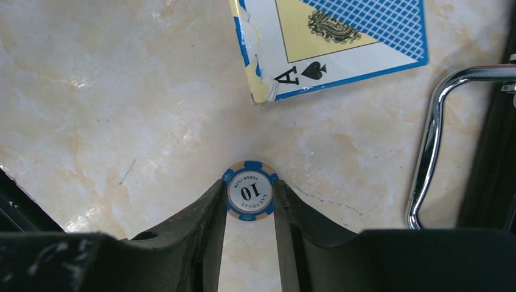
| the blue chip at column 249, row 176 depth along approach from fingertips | 11 millimetres. |
